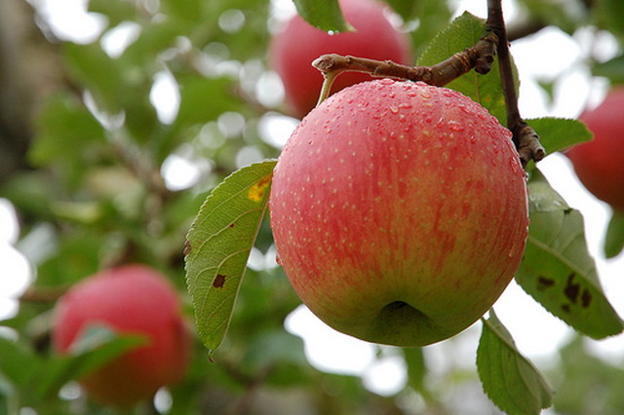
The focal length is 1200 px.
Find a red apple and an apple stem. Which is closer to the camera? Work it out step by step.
Red apple: at (400, 211), depth ≈ 33.6 cm
Apple stem: at (327, 86), depth ≈ 37.1 cm
Comparison: 33.6 < 37.1
Closer to the camera: red apple
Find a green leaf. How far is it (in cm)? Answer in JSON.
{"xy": [224, 247], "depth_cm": 38.7}
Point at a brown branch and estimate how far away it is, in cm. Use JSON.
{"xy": [417, 73], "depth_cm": 36.8}
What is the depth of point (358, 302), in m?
0.345
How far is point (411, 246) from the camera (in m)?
0.335
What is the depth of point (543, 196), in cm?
40.7
